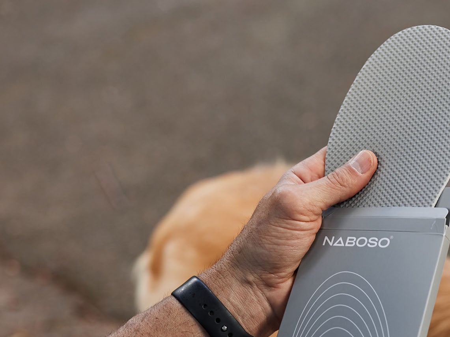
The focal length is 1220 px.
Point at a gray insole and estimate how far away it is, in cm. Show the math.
Pixel: (406, 116)
Opposite edges: (379, 205), (434, 25)
Apparent size = √((434 − 379)² + (205 − 25)²) = 188 px
Physical size ≈ 12.9 cm
Depth = focal length × physical size ÷ apparent size = 1220 × 12.9 ÷ 188 = 83.7 cm
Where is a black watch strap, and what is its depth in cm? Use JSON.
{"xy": [217, 321], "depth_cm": 90.0}
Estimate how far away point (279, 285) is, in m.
0.899
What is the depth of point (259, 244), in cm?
89.6
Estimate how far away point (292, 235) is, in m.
0.871
